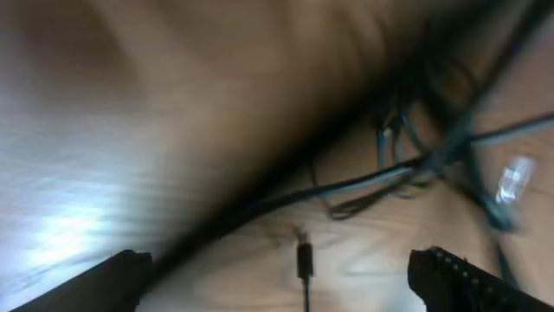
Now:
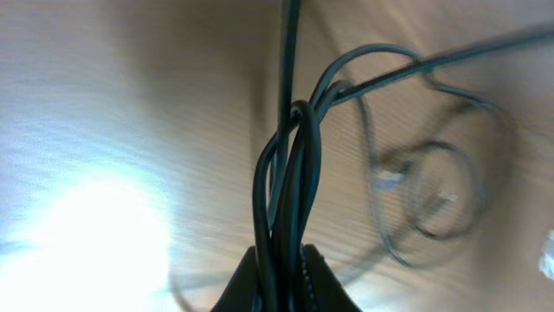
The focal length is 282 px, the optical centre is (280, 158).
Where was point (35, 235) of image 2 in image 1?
[80, 254]
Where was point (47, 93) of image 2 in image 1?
[67, 127]
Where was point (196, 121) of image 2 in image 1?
[203, 126]
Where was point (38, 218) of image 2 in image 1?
[80, 239]
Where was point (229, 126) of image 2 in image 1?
[233, 125]
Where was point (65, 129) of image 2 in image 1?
[89, 157]
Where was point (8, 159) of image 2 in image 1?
[44, 194]
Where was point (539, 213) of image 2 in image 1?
[487, 146]
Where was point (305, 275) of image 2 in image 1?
on the gripper
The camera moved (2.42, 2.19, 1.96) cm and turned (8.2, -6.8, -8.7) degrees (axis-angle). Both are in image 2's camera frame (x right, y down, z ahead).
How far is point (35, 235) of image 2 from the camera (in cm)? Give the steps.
Match in image 1: (80, 254)
Lens distortion: small
Without the rotation = (80, 254) rotated by (-8.2, 6.8, 8.7) degrees = (104, 263)
Shift in x = 104 - 35 = 69 px
Pixels from centre = 104 - 280 = -176 px
Depth = (focal length × move right - pixels from centre × move ahead) / shift = (282 × 2.42 - (-176) × 1.96) / 69 = (682.44 - (-344.96)) / 69 = 1027.4 / 69 = 14.9 cm
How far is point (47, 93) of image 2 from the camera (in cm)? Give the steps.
Match in image 1: (67, 127)
Lens distortion: small
Without the rotation = (67, 127) rotated by (-8.2, 6.8, 8.7) degrees = (121, 141)
Shift in x = 121 - 47 = 74 px
Pixels from centre = 121 - 280 = -159 px
Depth = (focal length × move right - pixels from centre × move ahead) / shift = (282 × 2.42 - (-159) × 1.96) / 74 = (682.44 - (-311.64)) / 74 = 994.08 / 74 = 13.4 cm
